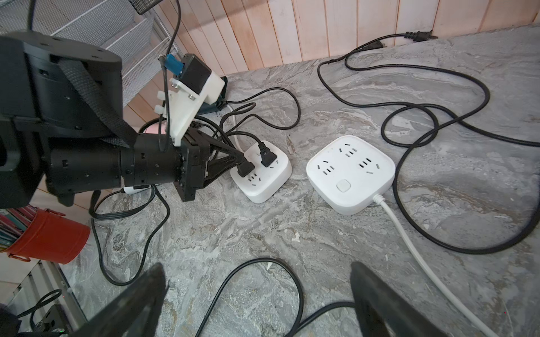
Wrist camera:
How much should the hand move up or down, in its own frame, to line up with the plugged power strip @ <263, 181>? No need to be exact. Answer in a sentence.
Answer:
The gripper should go 8cm down.
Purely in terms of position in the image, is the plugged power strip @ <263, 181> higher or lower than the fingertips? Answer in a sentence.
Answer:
The plugged power strip @ <263, 181> is higher in the image.
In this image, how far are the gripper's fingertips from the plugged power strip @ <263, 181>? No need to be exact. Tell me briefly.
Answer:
About 23cm from the plugged power strip @ <263, 181>.
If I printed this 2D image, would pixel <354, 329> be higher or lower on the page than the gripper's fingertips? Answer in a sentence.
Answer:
Pixel <354, 329> is lower in the 2D image.
